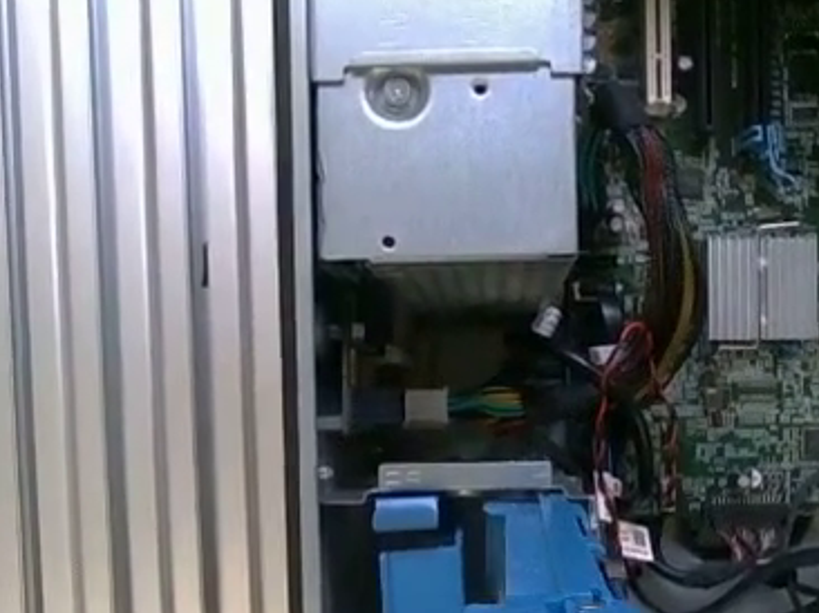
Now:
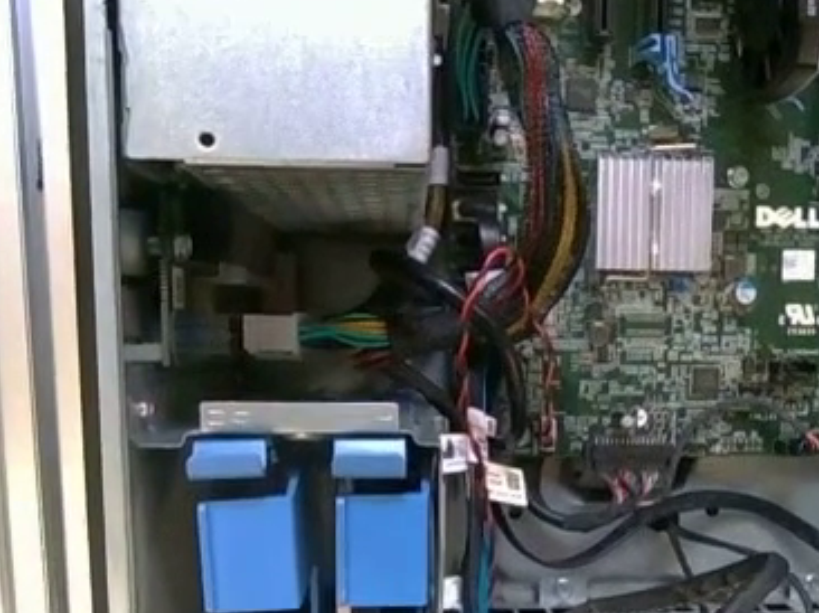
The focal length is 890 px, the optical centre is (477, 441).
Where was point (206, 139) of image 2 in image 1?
[388, 242]
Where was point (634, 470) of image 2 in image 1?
[751, 529]
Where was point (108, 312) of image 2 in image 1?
[308, 389]
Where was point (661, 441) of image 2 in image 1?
[776, 501]
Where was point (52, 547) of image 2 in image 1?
[210, 606]
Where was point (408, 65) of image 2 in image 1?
[557, 172]
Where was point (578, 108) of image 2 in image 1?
[686, 195]
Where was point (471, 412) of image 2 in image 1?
[602, 474]
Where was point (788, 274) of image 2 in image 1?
out of view
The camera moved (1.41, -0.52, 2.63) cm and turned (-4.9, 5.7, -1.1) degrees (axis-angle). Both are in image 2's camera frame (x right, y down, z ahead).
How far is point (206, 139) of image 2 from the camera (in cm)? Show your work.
Match in image 1: (388, 242)
Lens distortion: small
With the camera's turn undone = (388, 242) rotated by (4.9, -5.7, 1.1) degrees = (299, 154)
Parallax in x = 299 - 206 = 93 px
Pixels from centre = 299 - 477 = -178 px
Depth = (focal length * move right - pixels from centre * move ahead) / parallax = (890 * 1.41 - (-178) * 2.63) / 93 = (1254.9 - (-468.14)) / 93 = 1723.04 / 93 = 18.5 cm
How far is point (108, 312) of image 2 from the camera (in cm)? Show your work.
Match in image 1: (308, 389)
Lens distortion: small
With the camera's turn undone = (308, 389) rotated by (4.9, -5.7, 1.1) degrees = (214, 306)
Parallax in x = 214 - 108 = 106 px
Pixels from centre = 214 - 477 = -263 px
Depth = (focal length * move right - pixels from centre * move ahead) / parallax = (890 * 1.41 - (-263) * 2.63) / 106 = (1254.9 - (-691.69)) / 106 = 1946.59 / 106 = 18.4 cm
